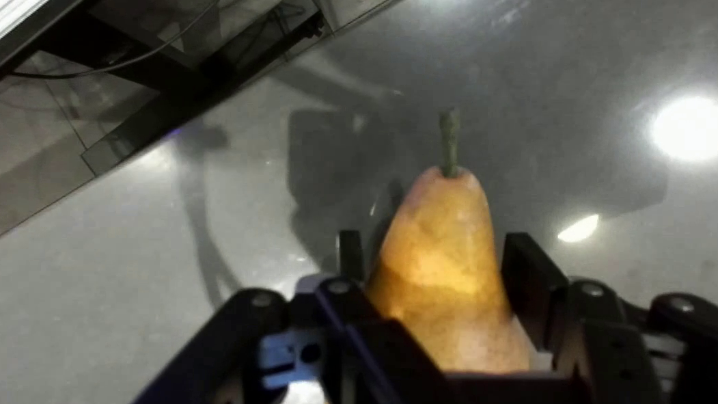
Measured from the camera, is the pear at (444,272) farther than the spot at pixel (652,180)?
Answer: no
Is the spot at pixel (670,307) less than 200 mm away from where the picture was taken?
Answer: yes
I'm trying to figure out if the gray table at (133,250) or the spot at pixel (61,193) is closer to the camera. Which?
Answer: the gray table at (133,250)
